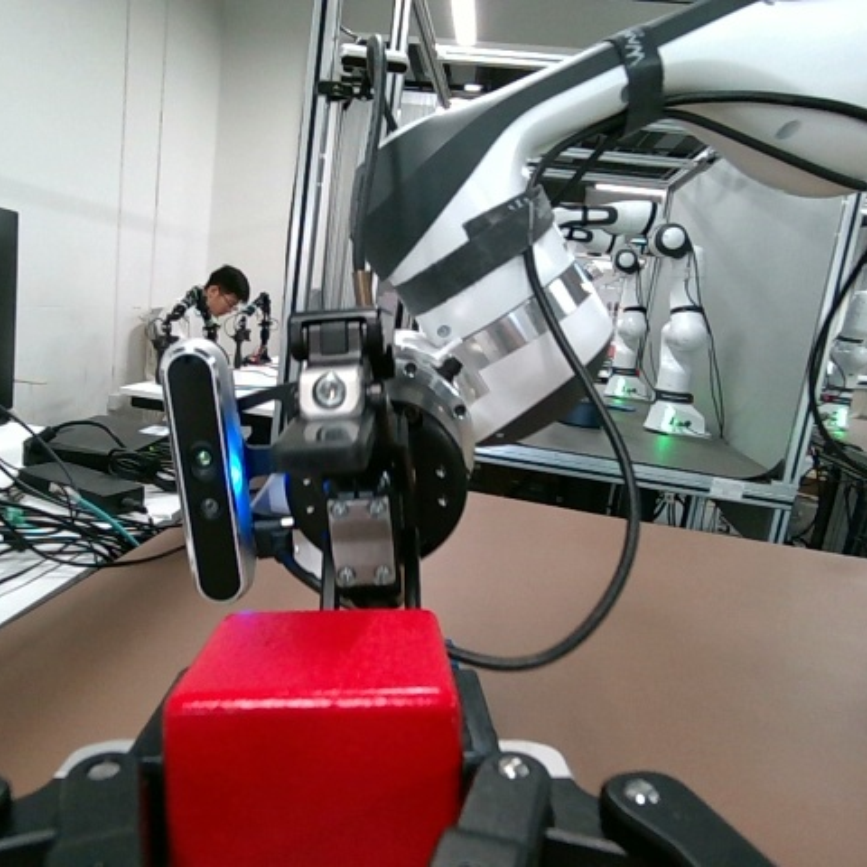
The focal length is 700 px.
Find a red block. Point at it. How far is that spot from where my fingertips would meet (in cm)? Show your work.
Where the fingertips would meet: pixel (326, 706), depth ≈ 16.4 cm
Red block: pixel (315, 721), depth ≈ 11.6 cm
Forward = object depth - fingertip depth = 11.6 - 16.4 = -4.8 cm
Right of the fingertips ≈ 0.1 cm
Down from the fingertips ≈ -1.6 cm
Total distance = √(forward² + right² + down²) = √((-4.8)² + 0.1² + (-1.6)²) = 5.1 cm
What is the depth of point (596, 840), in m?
0.104
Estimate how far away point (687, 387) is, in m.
2.577
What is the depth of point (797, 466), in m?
1.943
